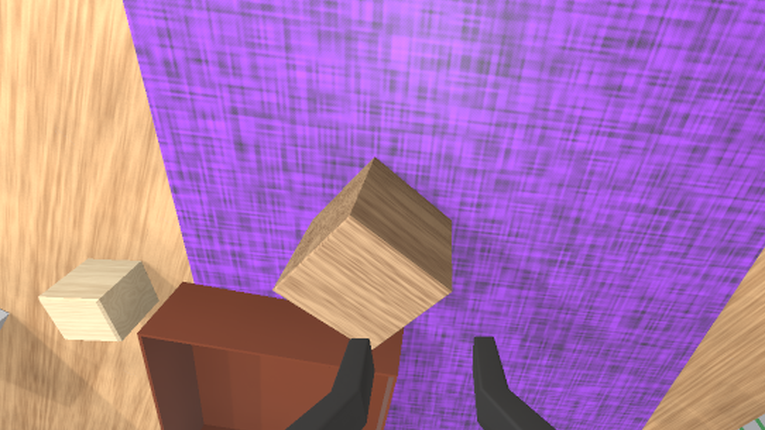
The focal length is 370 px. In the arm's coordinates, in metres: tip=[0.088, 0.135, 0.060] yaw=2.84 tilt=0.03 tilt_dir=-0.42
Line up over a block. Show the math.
Block: pixel (100, 299)
Where the gripper would land: (428, 280)
Error right in the image ≈ -0.190 m
Error up in the image ≈ -0.041 m
Image right, in the arm's axes = (cos(yaw), sin(yaw)) = (cos(2.84), sin(2.84)) = (-0.955, 0.297)
Image up, in the arm's axes = (-sin(yaw), cos(yaw)) = (-0.297, -0.955)
Move = error right · image right + error up · image up = -0.190 · (-0.955, 0.297) + (-0.041) · (-0.297, -0.955) = (0.194, -0.017) m
Goal = tip + move = (0.088, 0.135) + (0.194, -0.017) = (0.282, 0.118) m
Distance to move = √(0.194² + (-0.017)²) = 0.195 m
Already lined up (within 0.02 m)? 0.195 ≥ 0.02, so no
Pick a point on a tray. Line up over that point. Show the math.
Tray: pixel (249, 389)
Where the gripper would land: (428, 280)
Error right in the image ≈ -0.151 m
Error up in the image ≈ -0.168 m
Image right, in the arm's axes = (cos(yaw), sin(yaw)) = (cos(2.84), sin(2.84)) = (-0.955, 0.297)
Image up, in the arm's axes = (-sin(yaw), cos(yaw)) = (-0.297, -0.955)
Move = error right · image right + error up · image up = -0.151 · (-0.955, 0.297) + (-0.168) · (-0.297, -0.955) = (0.194, 0.116) m
Goal = tip + move = (0.088, 0.135) + (0.194, 0.116) = (0.282, 0.251) m
Distance to move = √(0.194² + 0.116²) = 0.226 m
Already lined up (within 0.02 m)? 0.226 ≥ 0.02, so no
